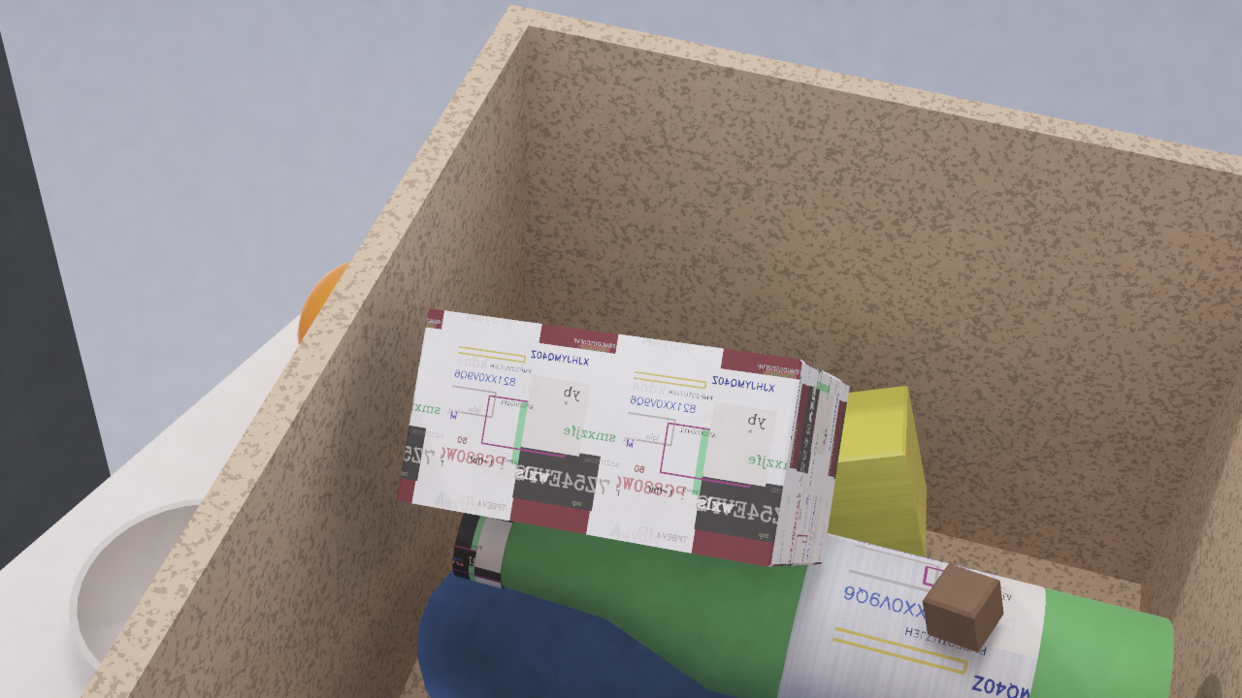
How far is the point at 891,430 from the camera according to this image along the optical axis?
0.612 m

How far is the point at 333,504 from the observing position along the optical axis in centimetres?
51.7

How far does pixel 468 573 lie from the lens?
565 millimetres

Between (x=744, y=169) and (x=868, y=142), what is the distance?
4.9 cm

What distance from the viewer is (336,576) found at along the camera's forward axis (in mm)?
538

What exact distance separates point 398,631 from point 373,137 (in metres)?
1.459

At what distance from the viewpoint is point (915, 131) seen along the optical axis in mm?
592

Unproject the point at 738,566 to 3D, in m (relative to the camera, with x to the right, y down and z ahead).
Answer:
(0.038, 0.070, 0.534)

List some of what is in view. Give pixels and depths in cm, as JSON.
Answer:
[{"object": "bottle", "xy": [824, 619], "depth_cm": 52.5}, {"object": "box", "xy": [625, 438], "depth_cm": 47.6}]

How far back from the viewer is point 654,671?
2.011 ft

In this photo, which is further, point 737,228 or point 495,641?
point 737,228

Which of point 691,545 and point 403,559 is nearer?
point 691,545

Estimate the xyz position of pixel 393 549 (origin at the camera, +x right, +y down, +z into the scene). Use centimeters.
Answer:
(-8.1, 7.1, 59.7)

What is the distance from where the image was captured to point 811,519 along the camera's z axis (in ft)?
1.650

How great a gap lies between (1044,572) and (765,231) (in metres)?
0.204

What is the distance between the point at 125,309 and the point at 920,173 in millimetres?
1350

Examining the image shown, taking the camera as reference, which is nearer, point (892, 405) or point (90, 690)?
point (90, 690)

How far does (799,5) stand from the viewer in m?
2.280
